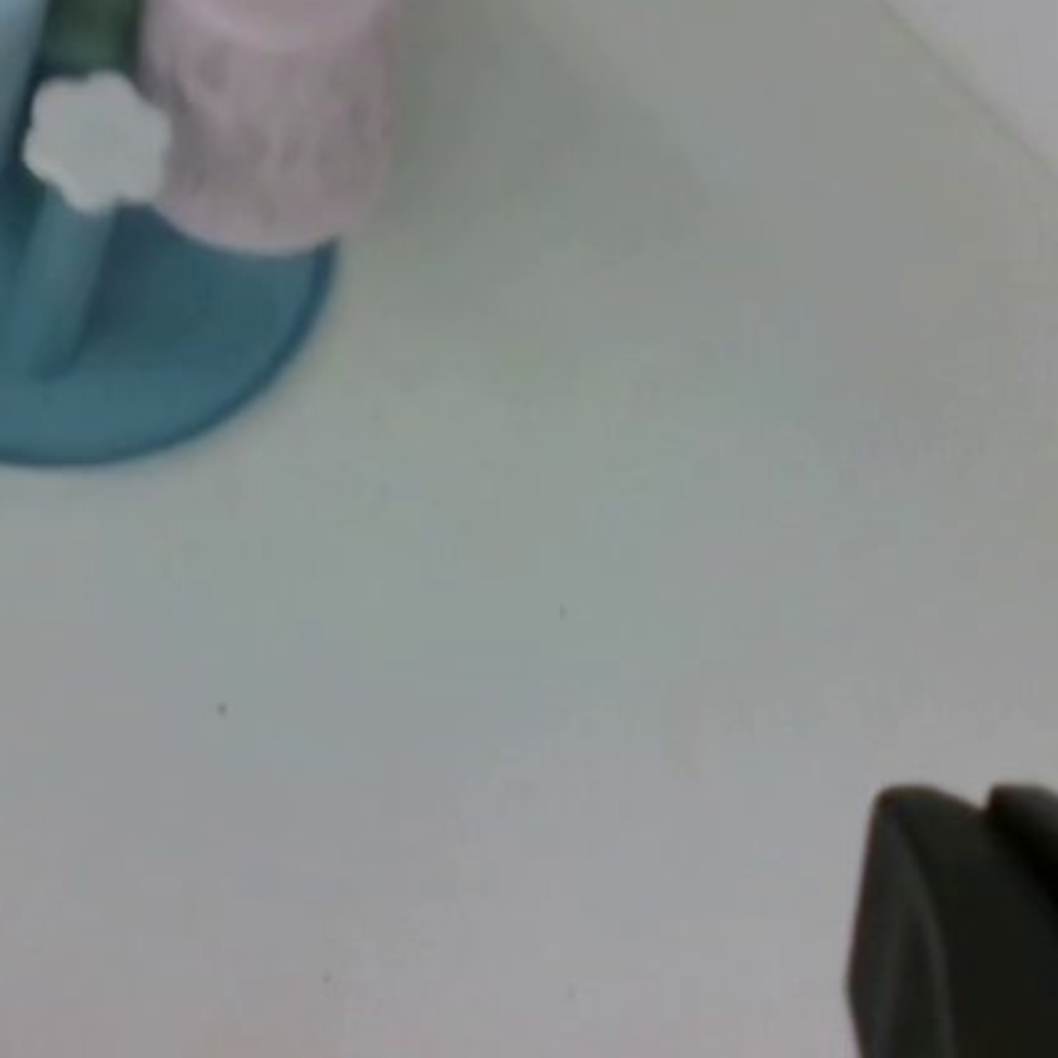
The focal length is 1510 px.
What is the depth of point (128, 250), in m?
0.473
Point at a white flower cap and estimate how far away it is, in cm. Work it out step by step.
Location: (95, 138)
Edges: (26, 143), (170, 143)
Apparent size = 170 − 26 = 144 px
Actual size ≈ 3.1 cm
Distance from the camera = focal length × actual size / apparent size = 1510 × 3.1 / 144 = 32.5 cm
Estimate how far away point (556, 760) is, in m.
0.479
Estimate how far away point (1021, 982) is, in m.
0.087
